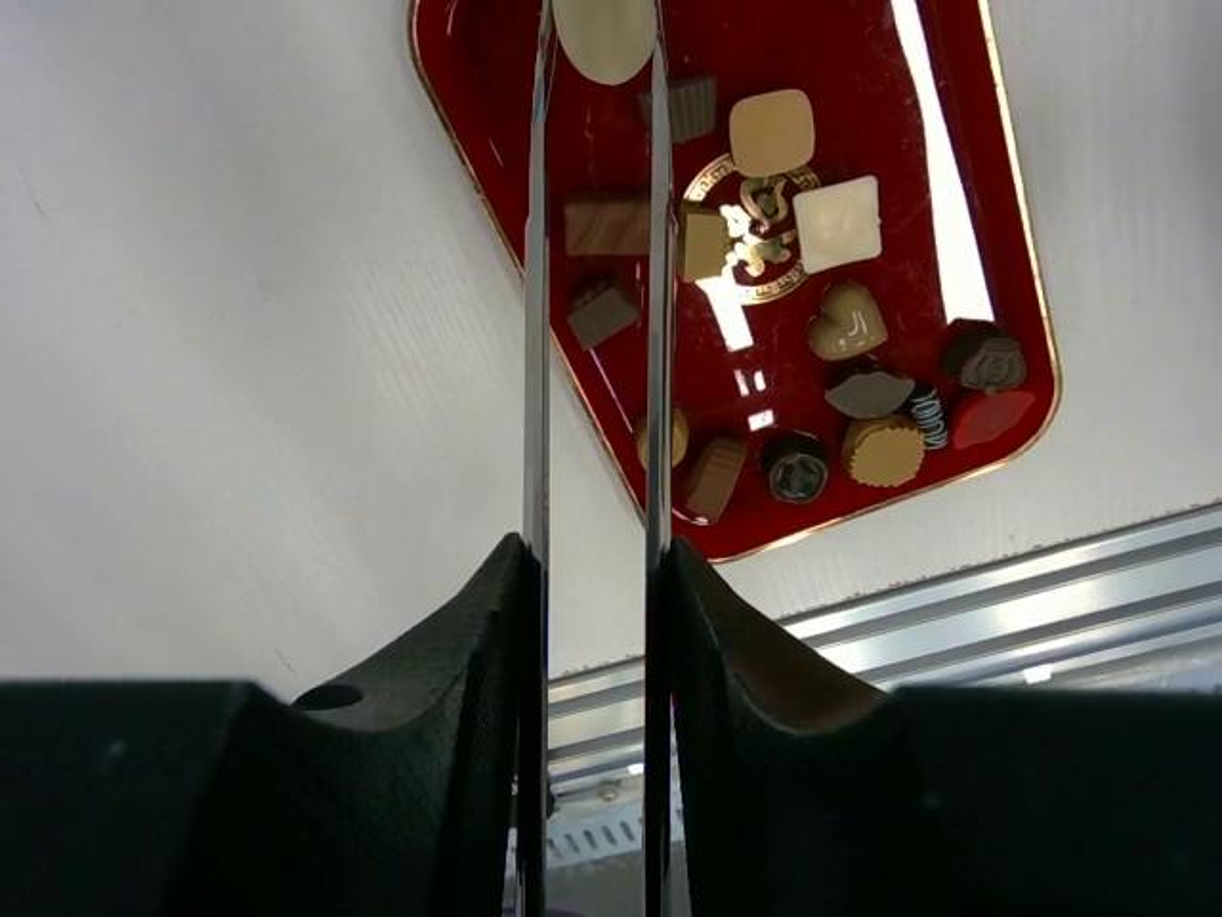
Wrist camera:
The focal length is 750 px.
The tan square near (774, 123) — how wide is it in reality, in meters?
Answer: 0.028 m.
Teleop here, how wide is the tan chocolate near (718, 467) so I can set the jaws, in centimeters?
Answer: 1.8 cm.
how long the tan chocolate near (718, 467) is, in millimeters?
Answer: 34 mm.
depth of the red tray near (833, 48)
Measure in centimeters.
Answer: 24.5 cm.
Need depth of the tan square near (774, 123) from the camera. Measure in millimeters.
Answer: 245 mm.
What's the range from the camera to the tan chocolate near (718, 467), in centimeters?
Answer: 29.3 cm.
